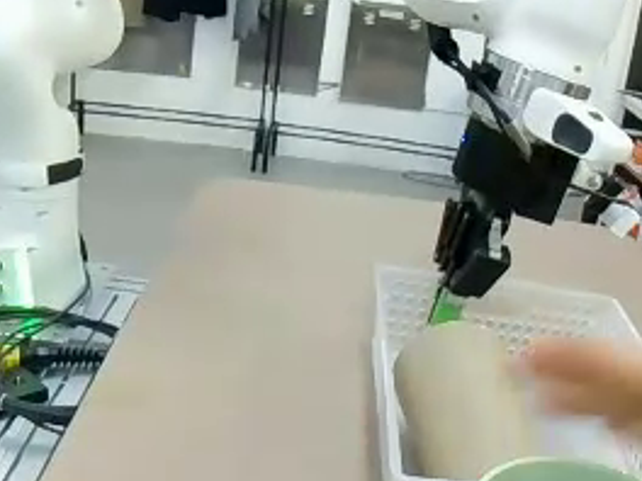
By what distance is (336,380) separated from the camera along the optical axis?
70.1 cm

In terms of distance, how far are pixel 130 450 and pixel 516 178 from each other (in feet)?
1.113

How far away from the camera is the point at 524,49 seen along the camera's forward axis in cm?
62.1

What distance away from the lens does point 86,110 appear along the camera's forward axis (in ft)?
14.041

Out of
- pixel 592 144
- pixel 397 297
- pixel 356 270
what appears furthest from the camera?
pixel 356 270

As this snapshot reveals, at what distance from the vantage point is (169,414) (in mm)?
624

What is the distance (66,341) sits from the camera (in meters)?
0.968

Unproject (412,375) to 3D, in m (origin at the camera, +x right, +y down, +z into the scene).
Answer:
(0.060, 0.089, 0.579)

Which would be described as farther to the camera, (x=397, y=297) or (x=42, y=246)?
(x=42, y=246)

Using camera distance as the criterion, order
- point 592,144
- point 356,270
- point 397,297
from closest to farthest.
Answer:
1. point 592,144
2. point 397,297
3. point 356,270

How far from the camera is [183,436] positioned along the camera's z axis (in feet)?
1.980

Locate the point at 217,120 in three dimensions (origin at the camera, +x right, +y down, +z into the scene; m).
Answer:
(-0.499, -0.586, 4.254)

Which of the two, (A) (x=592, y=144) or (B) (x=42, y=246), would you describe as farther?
(B) (x=42, y=246)

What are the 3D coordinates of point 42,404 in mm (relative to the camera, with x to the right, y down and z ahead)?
(-288, 165, 874)

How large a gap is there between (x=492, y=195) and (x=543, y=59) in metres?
0.110

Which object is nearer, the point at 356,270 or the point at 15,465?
the point at 15,465

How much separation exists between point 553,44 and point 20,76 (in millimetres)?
560

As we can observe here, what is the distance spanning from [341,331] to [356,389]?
10.4cm

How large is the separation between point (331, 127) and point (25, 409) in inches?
135.84

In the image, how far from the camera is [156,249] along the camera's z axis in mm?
3017

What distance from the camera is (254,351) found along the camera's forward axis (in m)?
0.734

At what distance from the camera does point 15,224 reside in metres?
0.987

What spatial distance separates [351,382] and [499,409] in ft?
0.591
